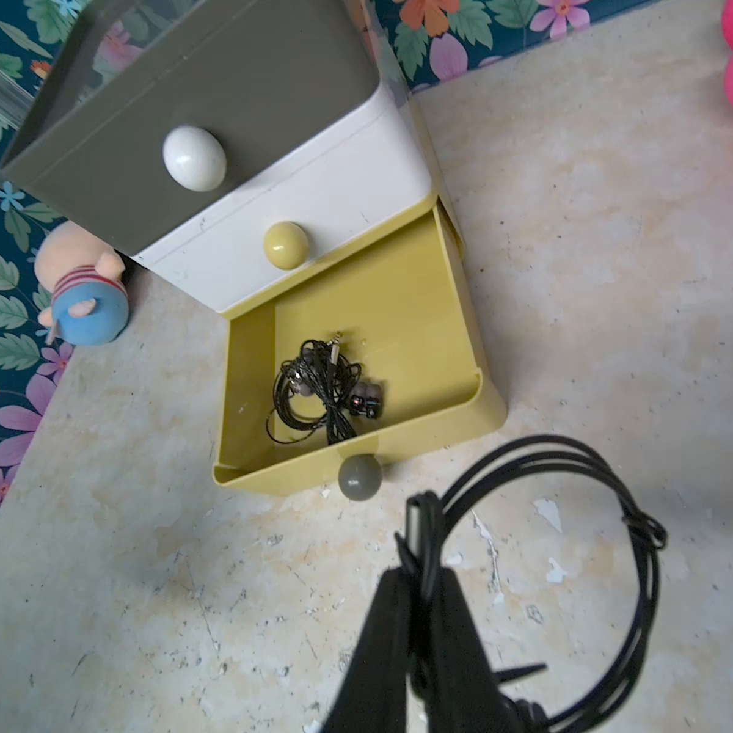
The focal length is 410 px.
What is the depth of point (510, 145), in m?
0.364
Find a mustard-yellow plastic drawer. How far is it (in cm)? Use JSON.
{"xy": [390, 296], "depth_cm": 35.0}
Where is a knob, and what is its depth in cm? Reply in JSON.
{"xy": [194, 154], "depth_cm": 20.2}
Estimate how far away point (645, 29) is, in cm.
35.2
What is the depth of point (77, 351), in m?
0.582
